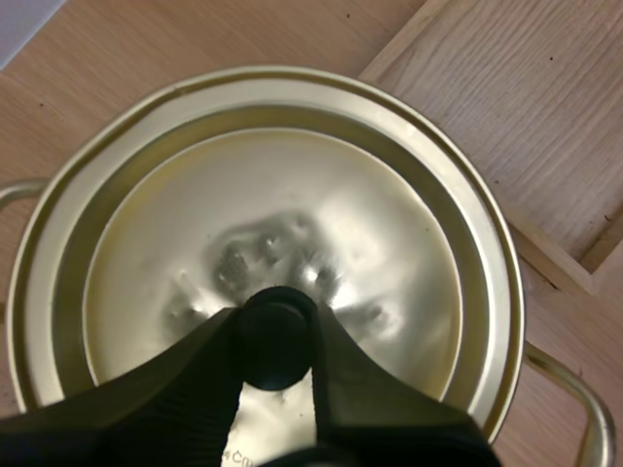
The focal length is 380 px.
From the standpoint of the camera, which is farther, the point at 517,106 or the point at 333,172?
the point at 517,106

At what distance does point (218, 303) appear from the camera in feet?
0.435

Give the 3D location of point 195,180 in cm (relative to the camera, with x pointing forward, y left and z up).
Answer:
(13.1, 4.3, 1.8)

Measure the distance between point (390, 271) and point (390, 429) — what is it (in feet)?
0.285

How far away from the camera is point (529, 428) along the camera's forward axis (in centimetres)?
21.0

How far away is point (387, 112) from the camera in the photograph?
0.126 meters

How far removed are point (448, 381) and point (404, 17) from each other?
188mm

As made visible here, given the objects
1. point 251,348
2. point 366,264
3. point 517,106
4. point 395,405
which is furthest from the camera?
point 517,106

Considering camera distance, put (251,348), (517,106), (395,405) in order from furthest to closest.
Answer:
(517,106)
(251,348)
(395,405)

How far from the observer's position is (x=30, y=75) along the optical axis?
0.200 metres

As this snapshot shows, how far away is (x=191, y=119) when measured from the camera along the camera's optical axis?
0.123 m

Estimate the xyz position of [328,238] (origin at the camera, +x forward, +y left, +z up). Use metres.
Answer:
(0.135, -0.004, -0.002)

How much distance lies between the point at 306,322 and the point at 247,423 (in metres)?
0.046

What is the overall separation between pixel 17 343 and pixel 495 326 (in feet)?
0.514

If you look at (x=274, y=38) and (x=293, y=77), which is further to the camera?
(x=274, y=38)

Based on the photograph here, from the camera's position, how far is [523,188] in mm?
202

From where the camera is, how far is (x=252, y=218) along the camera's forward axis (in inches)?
5.24

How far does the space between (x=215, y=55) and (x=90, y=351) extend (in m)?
0.158

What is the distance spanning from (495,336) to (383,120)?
0.276ft

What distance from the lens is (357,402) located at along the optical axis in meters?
0.062

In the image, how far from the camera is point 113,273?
5.14 inches

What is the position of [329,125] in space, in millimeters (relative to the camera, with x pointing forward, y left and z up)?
(130, -4, 37)

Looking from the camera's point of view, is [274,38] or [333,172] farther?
[274,38]
